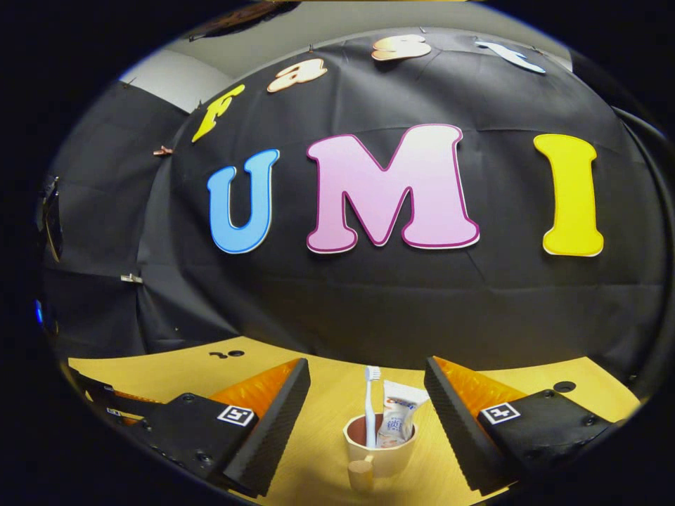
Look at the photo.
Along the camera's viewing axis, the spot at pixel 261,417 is 0.069 m out.
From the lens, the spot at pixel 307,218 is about 0.522 m away.
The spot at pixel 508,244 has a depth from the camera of 0.343 m.
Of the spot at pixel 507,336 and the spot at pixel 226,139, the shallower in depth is the spot at pixel 507,336.
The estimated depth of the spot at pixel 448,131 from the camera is 0.378 m.
